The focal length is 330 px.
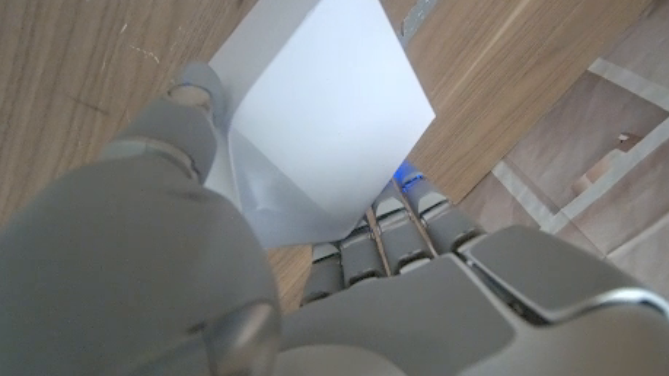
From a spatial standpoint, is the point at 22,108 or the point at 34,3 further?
the point at 22,108

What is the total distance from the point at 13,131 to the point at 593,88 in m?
0.582

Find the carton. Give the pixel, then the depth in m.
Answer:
(319,108), 0.122 m

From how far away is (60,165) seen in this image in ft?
0.925

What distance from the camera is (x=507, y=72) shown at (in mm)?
374

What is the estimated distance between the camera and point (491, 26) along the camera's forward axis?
333mm

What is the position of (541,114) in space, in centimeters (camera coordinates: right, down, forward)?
(28.4, -9.2, 43.4)

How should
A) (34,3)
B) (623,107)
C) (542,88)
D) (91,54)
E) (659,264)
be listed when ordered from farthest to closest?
(542,88), (623,107), (659,264), (91,54), (34,3)

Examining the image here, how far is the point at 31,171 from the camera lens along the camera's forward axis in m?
0.278

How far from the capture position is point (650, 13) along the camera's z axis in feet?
1.220

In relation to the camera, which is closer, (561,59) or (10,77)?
(10,77)

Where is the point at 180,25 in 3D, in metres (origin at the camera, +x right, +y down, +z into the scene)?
(-0.112, -0.109, 0.251)

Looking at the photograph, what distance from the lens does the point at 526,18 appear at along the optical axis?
340 mm

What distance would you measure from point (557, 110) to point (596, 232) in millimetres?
162

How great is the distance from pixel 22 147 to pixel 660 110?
0.593m

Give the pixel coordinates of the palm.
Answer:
(398, 324)

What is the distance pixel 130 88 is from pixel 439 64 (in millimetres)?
280

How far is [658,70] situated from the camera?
0.345m

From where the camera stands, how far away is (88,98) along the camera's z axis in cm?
26.0
